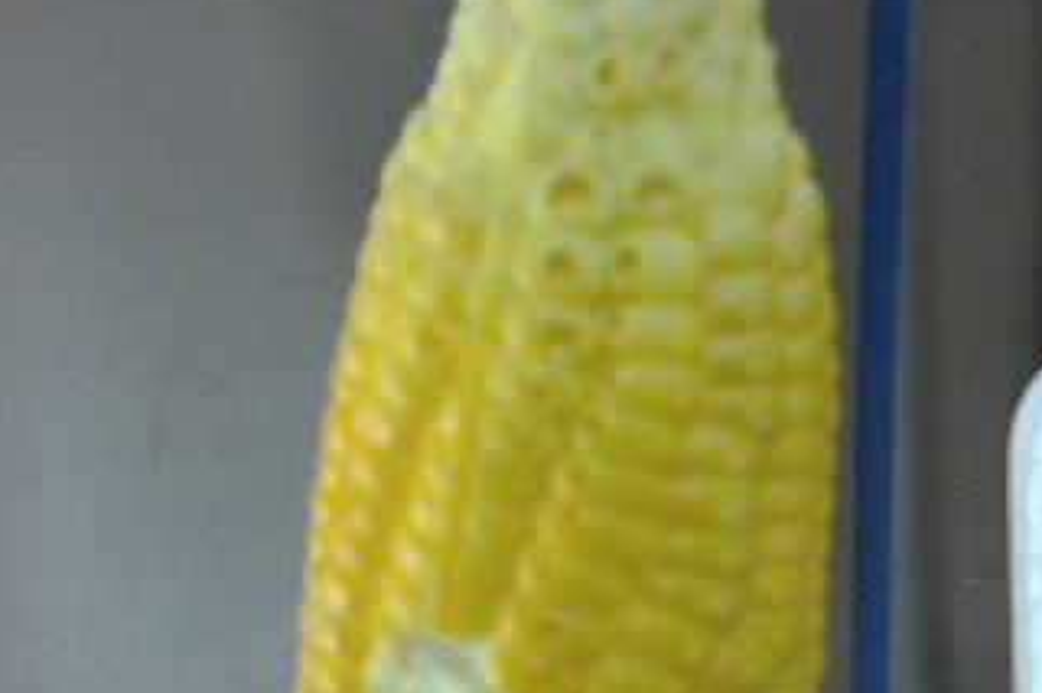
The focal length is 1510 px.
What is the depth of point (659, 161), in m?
0.114
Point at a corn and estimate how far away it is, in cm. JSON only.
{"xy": [561, 619], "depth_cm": 11.9}
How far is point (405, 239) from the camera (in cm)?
12.2
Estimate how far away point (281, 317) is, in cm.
37.9
